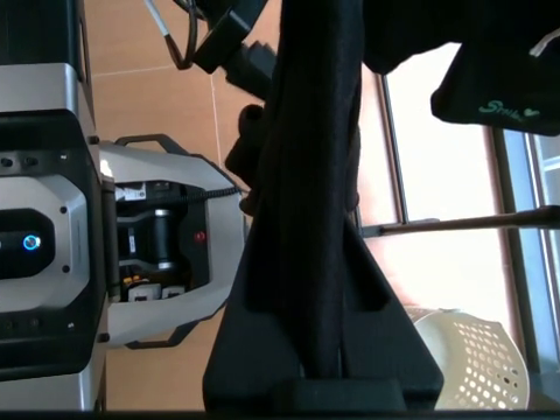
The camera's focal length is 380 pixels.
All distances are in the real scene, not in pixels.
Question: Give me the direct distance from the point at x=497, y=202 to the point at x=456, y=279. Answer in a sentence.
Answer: A string stretched from the point at x=497, y=202 to the point at x=456, y=279 would measure 32 centimetres.

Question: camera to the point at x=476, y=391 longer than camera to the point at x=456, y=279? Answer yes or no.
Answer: no

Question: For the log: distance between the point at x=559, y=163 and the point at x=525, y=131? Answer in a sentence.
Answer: The vector from the point at x=559, y=163 to the point at x=525, y=131 has a length of 71 centimetres.

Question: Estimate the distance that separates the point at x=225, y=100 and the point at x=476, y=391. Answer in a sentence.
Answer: The direct distance between the point at x=225, y=100 and the point at x=476, y=391 works out to 124 centimetres.

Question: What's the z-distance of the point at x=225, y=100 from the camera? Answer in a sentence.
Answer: The camera sees the point at x=225, y=100 at a depth of 132 centimetres.

